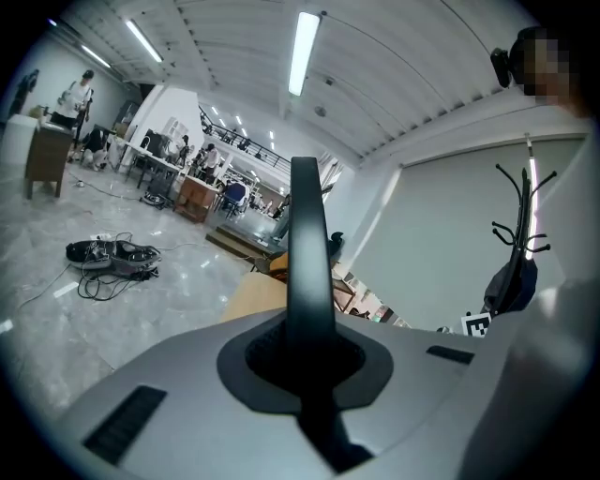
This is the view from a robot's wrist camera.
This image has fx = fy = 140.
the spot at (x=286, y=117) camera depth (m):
2.43
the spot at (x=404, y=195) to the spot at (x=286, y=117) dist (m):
2.66
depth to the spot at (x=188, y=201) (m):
2.39
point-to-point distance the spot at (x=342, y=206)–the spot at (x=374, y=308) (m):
2.00
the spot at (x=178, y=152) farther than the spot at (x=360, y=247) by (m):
1.38
